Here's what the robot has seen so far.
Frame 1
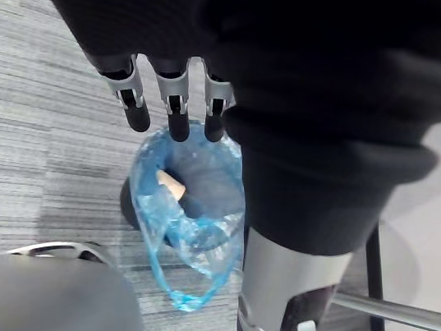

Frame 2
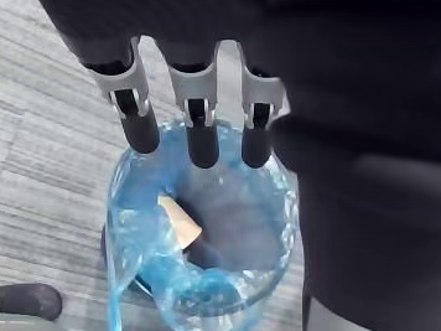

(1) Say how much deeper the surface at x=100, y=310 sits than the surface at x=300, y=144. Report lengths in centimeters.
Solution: About 50.8 centimeters.
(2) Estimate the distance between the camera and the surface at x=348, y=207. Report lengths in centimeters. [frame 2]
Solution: Estimated at 6.1 centimeters.
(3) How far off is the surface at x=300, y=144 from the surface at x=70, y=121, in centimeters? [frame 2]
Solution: It's about 61.0 centimeters.
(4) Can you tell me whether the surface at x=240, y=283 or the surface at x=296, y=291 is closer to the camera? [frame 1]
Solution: Closer: the surface at x=296, y=291
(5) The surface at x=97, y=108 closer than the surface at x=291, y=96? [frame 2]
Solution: No
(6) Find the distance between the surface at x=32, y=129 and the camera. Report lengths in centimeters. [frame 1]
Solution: It's about 51.3 centimeters away.
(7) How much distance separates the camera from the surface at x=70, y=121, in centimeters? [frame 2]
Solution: Looks like 62.3 centimeters.
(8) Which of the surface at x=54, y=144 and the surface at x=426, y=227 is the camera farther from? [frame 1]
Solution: Probably the surface at x=426, y=227.
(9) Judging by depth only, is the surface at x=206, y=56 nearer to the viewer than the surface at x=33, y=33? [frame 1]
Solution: Yes
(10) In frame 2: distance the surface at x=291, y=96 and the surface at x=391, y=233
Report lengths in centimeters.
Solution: Close to 2.9 centimeters.
